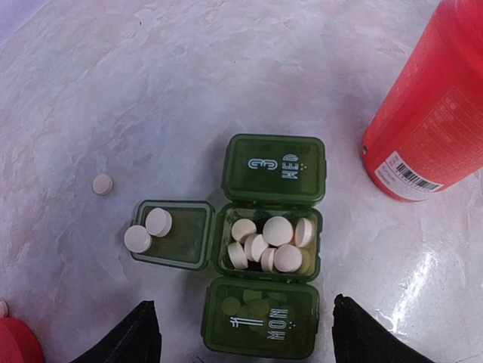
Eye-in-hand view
- To close the horizontal gap between the bottle @ (423, 140) and the gripper by moving only the gripper, should it be shifted right or left? Answer in JSON.
- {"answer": "right"}
- From the camera's view, which side of the bottle @ (423, 140) faces away from the pill @ (287, 259), left or right, so a sideways reach there won't hit the pill @ (287, 259)? Answer in JSON.
- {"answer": "right"}
